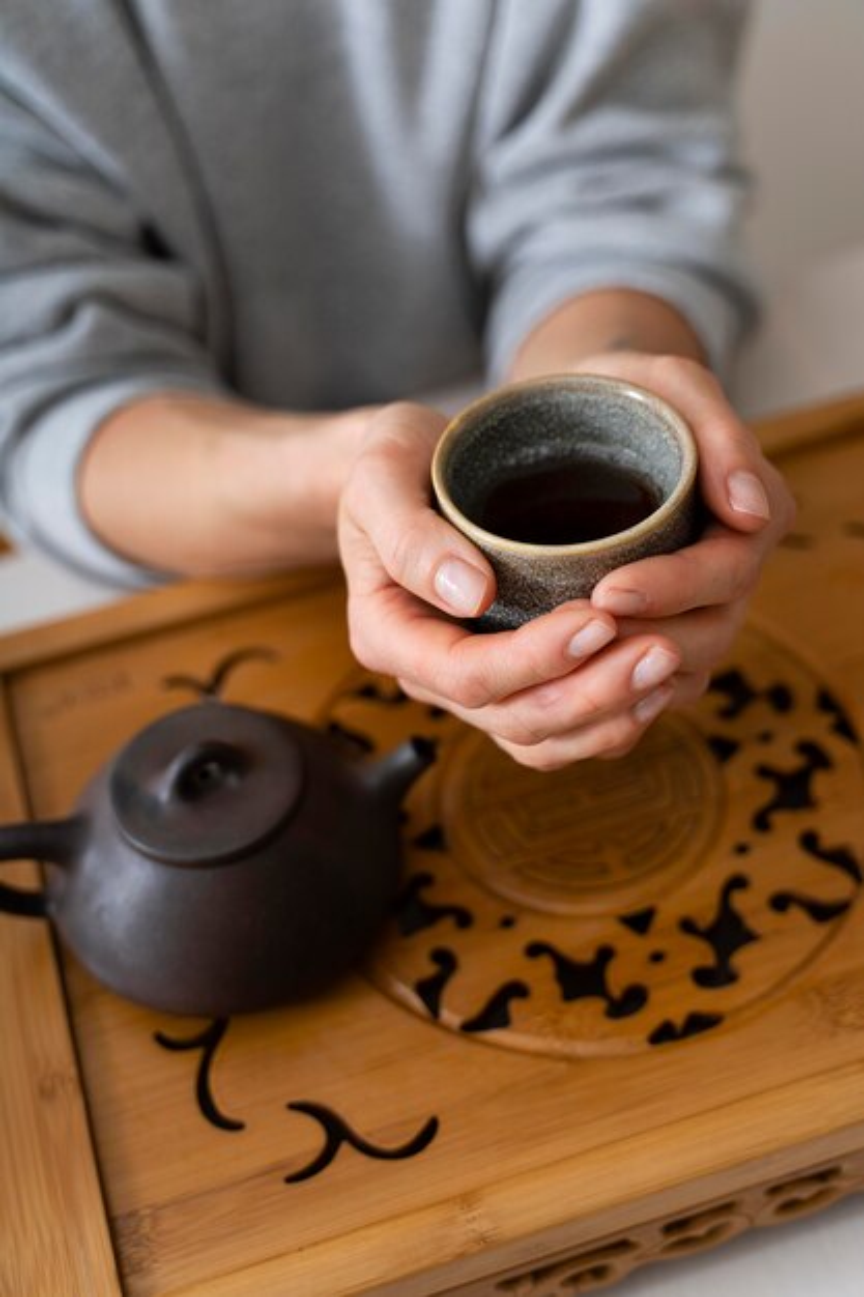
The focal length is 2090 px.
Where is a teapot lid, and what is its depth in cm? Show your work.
Position in the image: (206, 784)
Edge pixels: (114, 815), (299, 751)
Span in the image = sqrt((299 - 114)^2 + (815 - 751)^2) = 196 px
Physical span: about 6.1 cm
Depth = focal length * physical span / span in the image = 2090 * 6.1 / 196 = 65.0 cm
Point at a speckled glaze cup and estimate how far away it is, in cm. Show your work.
Position in the image: (560, 446)
Edge pixels: (456, 527), (688, 429)
Span in the image = sqrt((688 - 456)^2 + (527 - 429)^2) = 252 px
Physical span: about 7.4 cm
Depth = focal length * physical span / span in the image = 2090 * 7.4 / 252 = 61.4 cm
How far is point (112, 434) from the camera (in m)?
0.81
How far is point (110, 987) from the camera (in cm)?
65.6
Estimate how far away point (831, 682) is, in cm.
71.8
